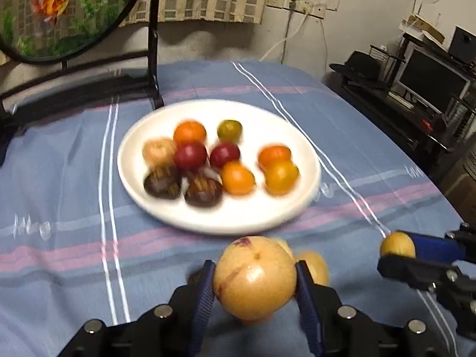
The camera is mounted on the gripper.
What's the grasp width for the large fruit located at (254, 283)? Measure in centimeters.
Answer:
About 3.8 centimeters.
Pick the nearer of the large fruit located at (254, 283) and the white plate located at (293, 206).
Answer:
Should be the large fruit.
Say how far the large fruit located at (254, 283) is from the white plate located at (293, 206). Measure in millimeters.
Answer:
~156 millimeters
